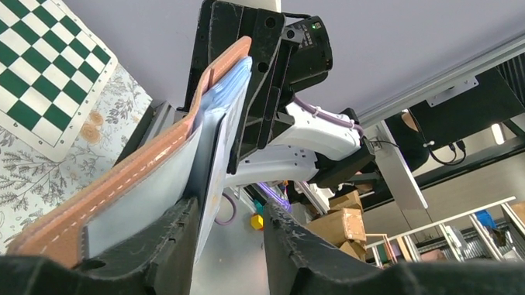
How far does the tan cover @ x=59, y=234 sit to either side of the jaws? Give it in centimeters. Answer in JSON. Positive means right.
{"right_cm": -4.0}
